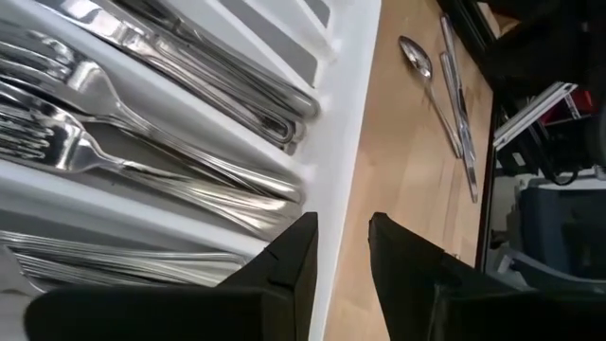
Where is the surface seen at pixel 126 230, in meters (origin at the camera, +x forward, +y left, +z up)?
(0.140, 0.083, -0.026)

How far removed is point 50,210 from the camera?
12.2 centimetres

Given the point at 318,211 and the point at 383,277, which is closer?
the point at 383,277

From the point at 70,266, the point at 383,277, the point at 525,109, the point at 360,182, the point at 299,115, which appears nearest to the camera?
the point at 383,277

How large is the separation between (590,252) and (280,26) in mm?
2164

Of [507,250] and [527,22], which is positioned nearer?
[527,22]

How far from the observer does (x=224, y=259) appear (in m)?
0.17

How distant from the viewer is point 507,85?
527 mm

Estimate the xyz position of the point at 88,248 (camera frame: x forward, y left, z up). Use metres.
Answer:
(0.131, 0.094, -0.032)

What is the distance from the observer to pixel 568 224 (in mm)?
1741

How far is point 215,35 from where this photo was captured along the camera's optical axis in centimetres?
18.8

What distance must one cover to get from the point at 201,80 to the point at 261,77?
0.133 feet

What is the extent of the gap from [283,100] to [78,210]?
0.467ft

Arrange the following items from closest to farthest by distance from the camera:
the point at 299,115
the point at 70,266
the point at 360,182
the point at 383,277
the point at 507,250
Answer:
the point at 383,277
the point at 70,266
the point at 299,115
the point at 360,182
the point at 507,250

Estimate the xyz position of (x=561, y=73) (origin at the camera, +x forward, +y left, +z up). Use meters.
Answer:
(0.242, -0.204, 0.080)

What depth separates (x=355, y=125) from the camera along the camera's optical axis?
216mm

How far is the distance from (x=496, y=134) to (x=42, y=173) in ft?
1.88

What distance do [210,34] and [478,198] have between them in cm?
42.0

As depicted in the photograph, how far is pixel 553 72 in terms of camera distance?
24.6 cm

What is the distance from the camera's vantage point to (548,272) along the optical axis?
116.0cm

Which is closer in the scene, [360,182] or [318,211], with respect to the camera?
[318,211]

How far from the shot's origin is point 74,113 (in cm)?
13.3

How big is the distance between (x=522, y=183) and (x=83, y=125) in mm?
2049
